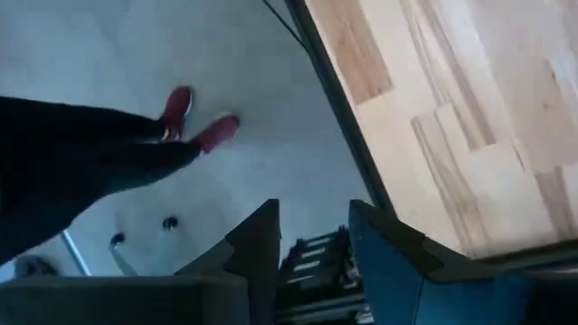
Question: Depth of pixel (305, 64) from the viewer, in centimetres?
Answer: 111 cm

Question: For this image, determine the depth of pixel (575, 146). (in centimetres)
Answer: 28 cm

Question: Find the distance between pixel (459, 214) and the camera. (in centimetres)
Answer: 33 cm

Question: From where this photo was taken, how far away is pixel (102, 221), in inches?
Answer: 65 in

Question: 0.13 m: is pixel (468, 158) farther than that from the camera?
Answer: Yes

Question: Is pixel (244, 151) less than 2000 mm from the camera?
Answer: Yes

